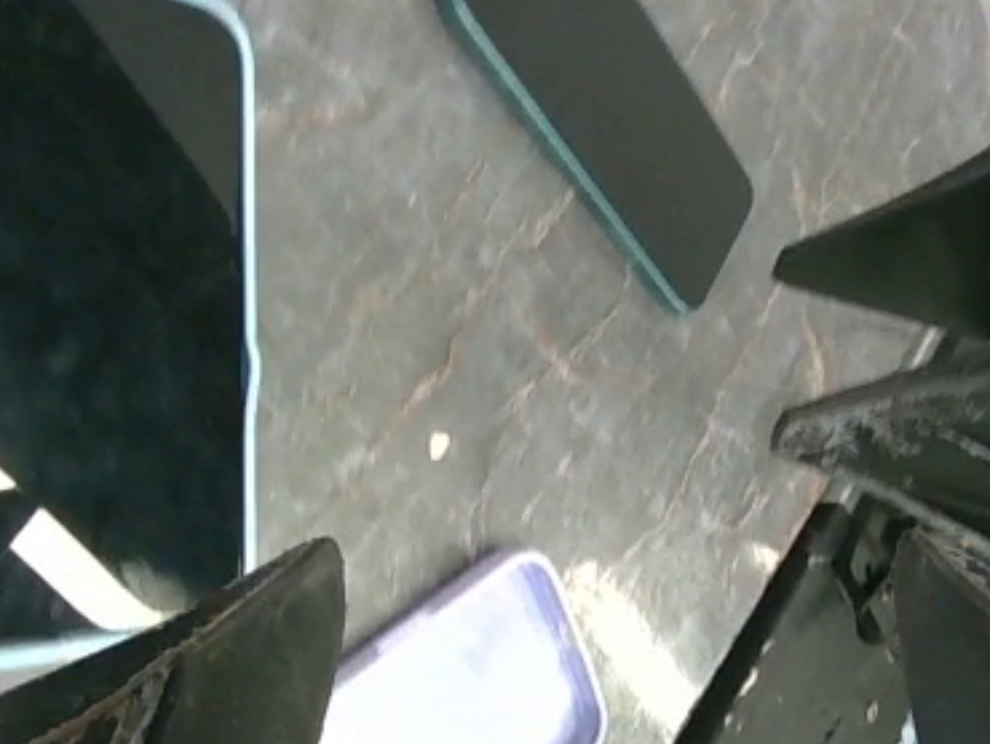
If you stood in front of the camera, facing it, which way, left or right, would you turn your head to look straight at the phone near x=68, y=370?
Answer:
Right.
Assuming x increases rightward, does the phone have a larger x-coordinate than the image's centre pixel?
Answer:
No.
